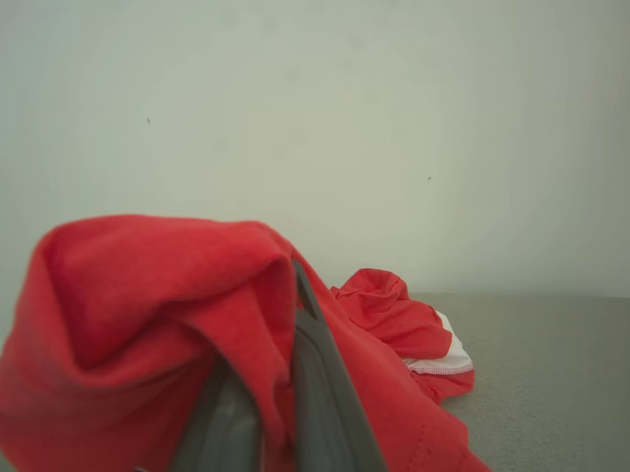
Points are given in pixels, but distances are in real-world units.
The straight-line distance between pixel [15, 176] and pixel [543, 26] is 99.1 centimetres.
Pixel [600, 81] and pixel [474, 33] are 30.0 centimetres apart.
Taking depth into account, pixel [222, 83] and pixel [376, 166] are 32.0 centimetres apart.
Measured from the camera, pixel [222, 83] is 55.1 centimetres away.
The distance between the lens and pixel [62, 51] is 48.6 centimetres.
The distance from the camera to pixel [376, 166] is 65.0 centimetres.
